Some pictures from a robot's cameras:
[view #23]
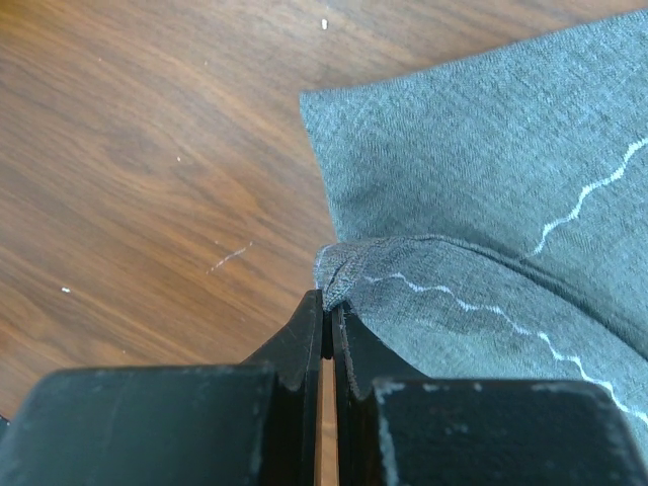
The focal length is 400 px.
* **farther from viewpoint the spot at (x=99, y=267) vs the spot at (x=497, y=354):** the spot at (x=99, y=267)
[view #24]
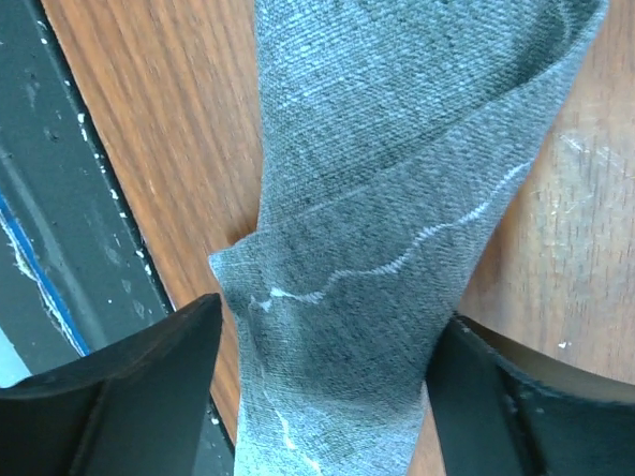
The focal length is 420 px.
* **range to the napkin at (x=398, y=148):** 10.6 centimetres
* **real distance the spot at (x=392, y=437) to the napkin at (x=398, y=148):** 9.7 centimetres
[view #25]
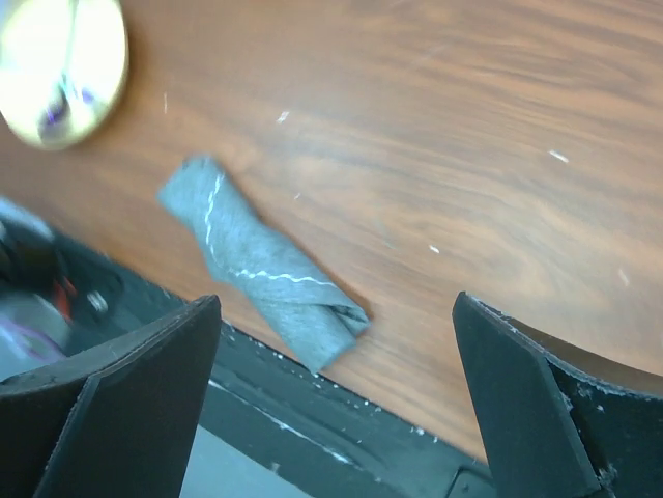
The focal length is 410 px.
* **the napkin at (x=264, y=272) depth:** 39.5 centimetres
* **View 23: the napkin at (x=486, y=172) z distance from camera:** 18.2 centimetres
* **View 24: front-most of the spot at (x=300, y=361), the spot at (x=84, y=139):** the spot at (x=300, y=361)
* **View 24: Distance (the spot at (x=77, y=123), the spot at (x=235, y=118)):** 6.4 centimetres
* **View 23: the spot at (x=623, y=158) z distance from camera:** 16.5 centimetres
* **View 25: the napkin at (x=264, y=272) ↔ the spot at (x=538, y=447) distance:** 32.9 centimetres
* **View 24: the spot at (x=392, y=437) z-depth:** 14.0 centimetres
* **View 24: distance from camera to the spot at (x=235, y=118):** 13.9 centimetres
